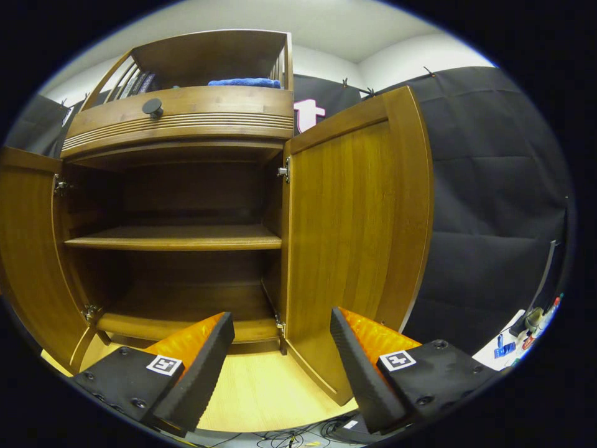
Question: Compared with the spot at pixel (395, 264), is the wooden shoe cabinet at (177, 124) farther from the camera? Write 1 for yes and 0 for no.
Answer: 1

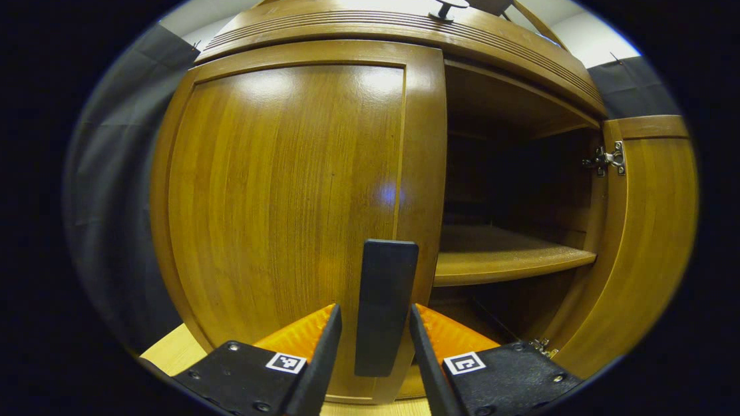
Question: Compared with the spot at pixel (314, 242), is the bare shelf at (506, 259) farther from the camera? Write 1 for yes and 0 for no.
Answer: 1

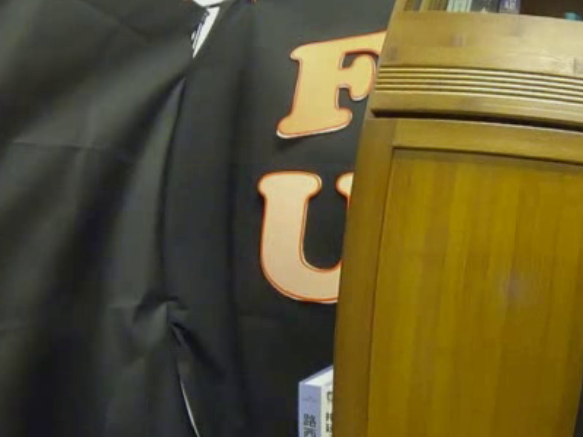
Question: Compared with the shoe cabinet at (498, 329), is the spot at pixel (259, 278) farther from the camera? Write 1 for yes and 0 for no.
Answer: 1

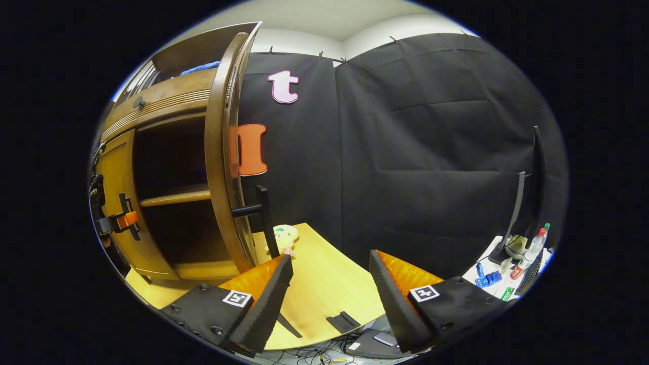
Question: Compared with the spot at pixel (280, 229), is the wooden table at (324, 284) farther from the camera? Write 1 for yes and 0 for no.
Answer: 0

